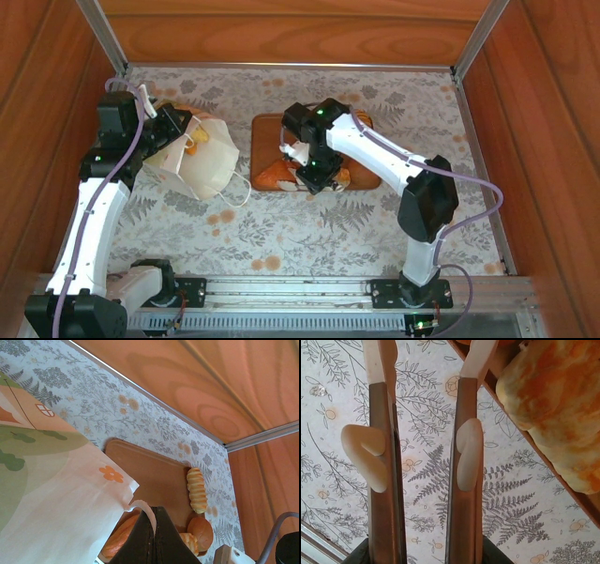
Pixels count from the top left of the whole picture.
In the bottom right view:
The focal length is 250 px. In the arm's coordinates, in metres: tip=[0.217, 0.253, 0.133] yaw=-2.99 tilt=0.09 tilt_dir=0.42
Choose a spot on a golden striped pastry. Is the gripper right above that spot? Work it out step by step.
Golden striped pastry: pixel (562, 399)
Spot straight below the gripper: (435, 432)
Gap right in the image: about 0.073 m
Gap up in the image: about 0.038 m
Image right, in the arm's axes = (cos(yaw), sin(yaw)) = (cos(-2.99), sin(-2.99)) = (-0.989, -0.151)
Image up, in the arm's axes = (-sin(yaw), cos(yaw)) = (0.151, -0.989)
Move = gap right * image right + gap up * image up = 0.073 * (-0.989, -0.151) + 0.038 * (0.151, -0.989) = (-0.066, -0.049) m
Target = tip + move = (0.217, 0.253) + (-0.066, -0.049) = (0.151, 0.204) m
Distance to move = sqrt((-0.066)^2 + (-0.049)^2) = 0.082 m
Lined up (within 0.02 m)? 0.082 >= 0.02, so no
